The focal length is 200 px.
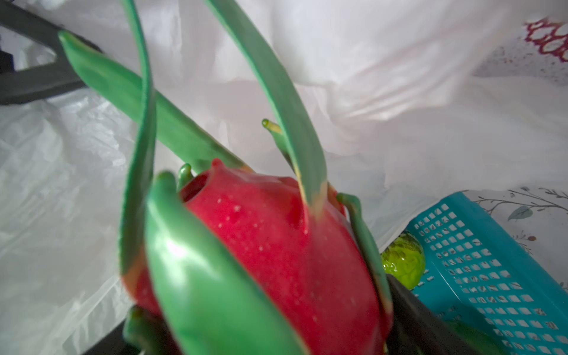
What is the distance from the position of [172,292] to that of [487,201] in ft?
1.351

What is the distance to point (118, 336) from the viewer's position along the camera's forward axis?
6.0 cm

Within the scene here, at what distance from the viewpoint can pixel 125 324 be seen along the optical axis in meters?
0.063

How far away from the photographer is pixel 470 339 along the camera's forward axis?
0.217 metres

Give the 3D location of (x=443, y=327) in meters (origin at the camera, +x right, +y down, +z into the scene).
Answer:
(0.053, 0.046, 0.064)

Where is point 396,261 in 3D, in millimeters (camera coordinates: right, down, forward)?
(141, 98, 243)

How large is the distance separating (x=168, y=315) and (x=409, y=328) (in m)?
0.083

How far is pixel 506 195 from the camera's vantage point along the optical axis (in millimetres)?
289

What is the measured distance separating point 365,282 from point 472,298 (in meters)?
0.279

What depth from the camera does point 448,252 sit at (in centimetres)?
26.1

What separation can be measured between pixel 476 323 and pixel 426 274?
0.209 ft

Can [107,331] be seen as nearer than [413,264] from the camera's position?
Yes

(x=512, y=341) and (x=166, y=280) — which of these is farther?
(x=512, y=341)

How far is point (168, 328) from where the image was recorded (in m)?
0.069

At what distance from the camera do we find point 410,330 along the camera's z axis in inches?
2.89

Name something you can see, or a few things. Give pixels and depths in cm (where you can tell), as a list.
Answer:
- red dragon fruit (277,245)
- teal perforated basket (492,276): 22.1 cm

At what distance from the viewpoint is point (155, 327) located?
6.7 cm
